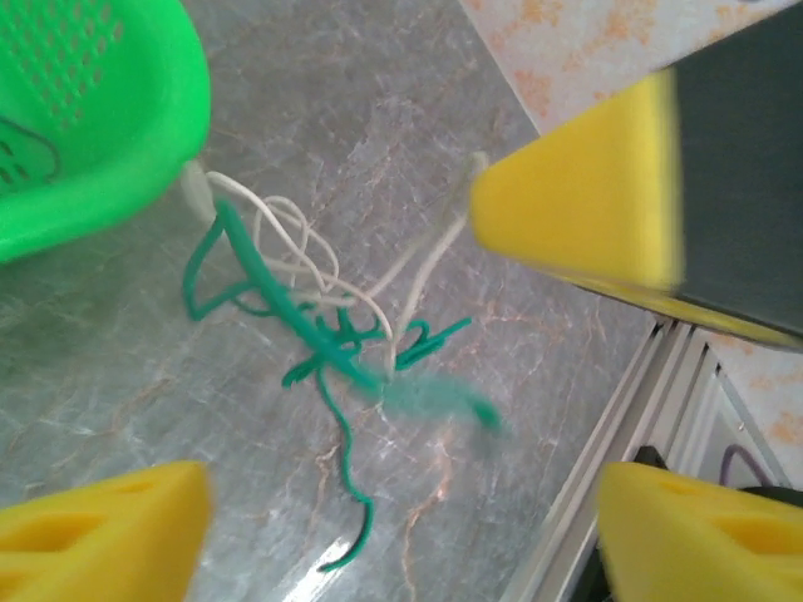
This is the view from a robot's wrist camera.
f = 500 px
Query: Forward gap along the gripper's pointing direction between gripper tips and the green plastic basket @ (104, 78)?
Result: That'd be 133 mm.
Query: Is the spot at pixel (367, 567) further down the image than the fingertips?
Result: Yes.
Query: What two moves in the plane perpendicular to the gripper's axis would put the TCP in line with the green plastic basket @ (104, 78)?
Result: Move 114 mm left and 68 mm up.
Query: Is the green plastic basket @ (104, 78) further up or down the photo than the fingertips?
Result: The green plastic basket @ (104, 78) is further up in the photo.
